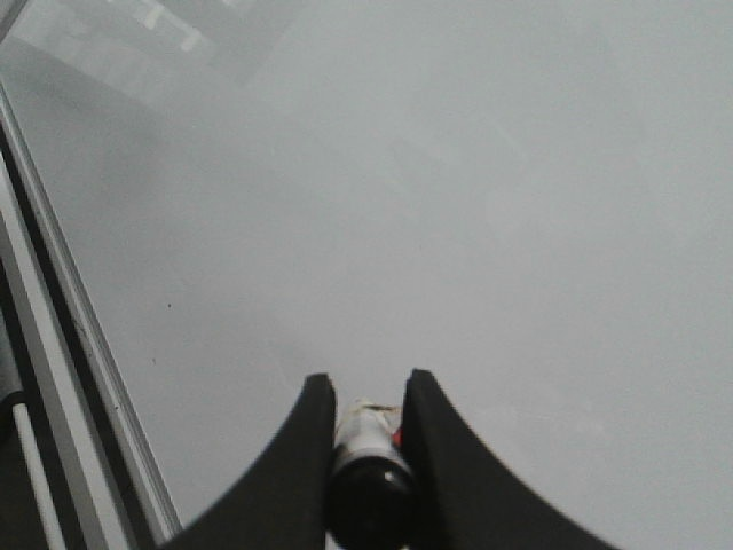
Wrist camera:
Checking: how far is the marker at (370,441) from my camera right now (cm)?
9.1 centimetres.
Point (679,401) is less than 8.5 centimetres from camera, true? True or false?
False.
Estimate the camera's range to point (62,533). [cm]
37.3 centimetres.
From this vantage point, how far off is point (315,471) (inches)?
3.1 inches.
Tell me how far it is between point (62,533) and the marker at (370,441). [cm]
37.9 centimetres.
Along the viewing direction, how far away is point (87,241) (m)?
0.444 metres.
